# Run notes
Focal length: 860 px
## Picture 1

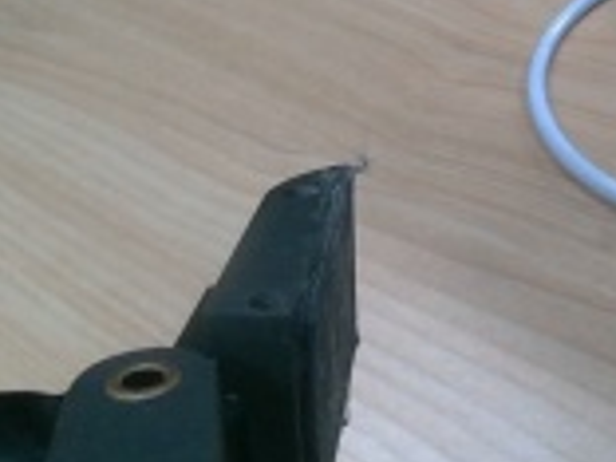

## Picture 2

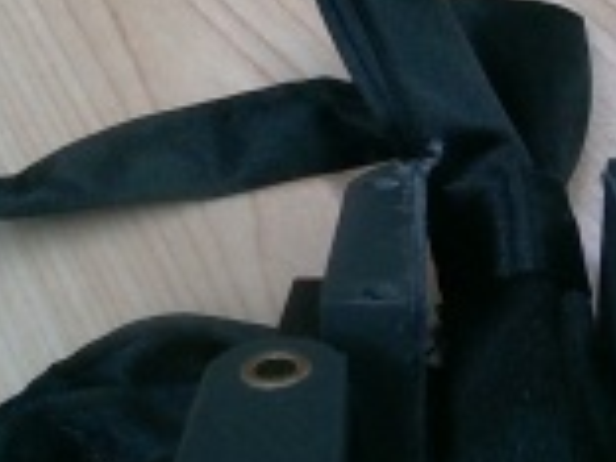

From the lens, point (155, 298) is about 5 inches away.
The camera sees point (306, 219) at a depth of 4 inches.
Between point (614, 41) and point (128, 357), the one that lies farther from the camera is point (614, 41).
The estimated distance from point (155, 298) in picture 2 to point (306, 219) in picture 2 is 1 inch.
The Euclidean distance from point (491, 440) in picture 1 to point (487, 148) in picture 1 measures 4 inches.
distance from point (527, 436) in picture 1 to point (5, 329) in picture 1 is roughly 6 inches
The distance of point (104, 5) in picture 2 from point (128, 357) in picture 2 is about 3 inches.
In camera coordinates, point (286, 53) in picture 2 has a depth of 6 inches.
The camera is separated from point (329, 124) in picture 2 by 4 inches.
